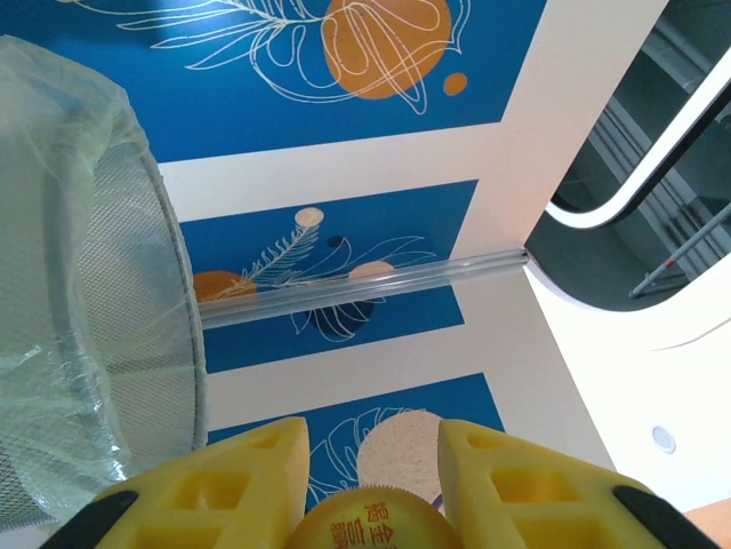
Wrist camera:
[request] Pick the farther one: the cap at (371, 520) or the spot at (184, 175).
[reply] The farther one is the spot at (184, 175).
